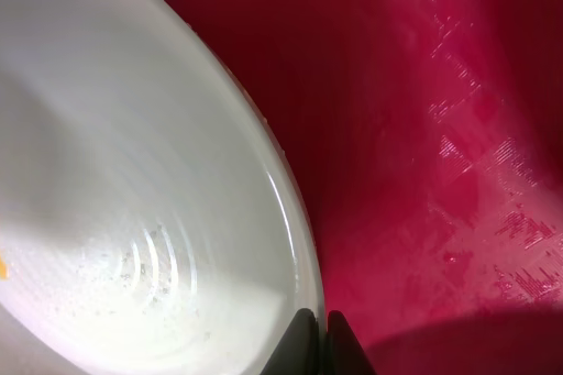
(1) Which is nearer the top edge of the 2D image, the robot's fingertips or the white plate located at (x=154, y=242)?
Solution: The white plate located at (x=154, y=242) is closer to the top edge than the robot's fingertips.
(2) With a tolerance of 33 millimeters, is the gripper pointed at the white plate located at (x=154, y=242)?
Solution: No
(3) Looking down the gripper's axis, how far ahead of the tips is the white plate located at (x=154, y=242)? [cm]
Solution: Roughly 2.5 centimeters ahead of the tips.
